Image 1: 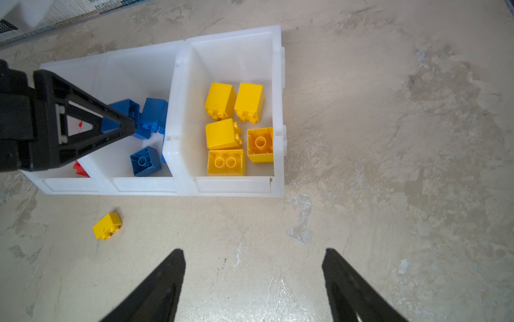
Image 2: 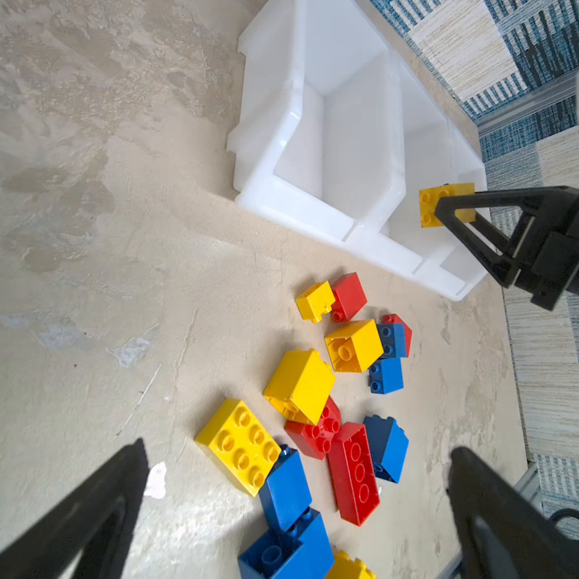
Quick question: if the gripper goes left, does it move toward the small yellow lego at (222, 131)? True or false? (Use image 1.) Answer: true
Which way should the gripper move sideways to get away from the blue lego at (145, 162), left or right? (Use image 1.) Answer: right
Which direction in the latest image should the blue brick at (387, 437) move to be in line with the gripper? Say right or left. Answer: left
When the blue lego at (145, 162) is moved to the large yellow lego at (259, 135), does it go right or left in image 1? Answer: right
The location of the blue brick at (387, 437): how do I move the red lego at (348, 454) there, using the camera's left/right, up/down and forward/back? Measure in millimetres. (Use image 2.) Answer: right by 39; up by 2; forward by 25
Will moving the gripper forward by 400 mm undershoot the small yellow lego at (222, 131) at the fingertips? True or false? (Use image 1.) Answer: false
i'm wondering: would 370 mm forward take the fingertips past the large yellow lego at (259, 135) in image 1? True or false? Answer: true
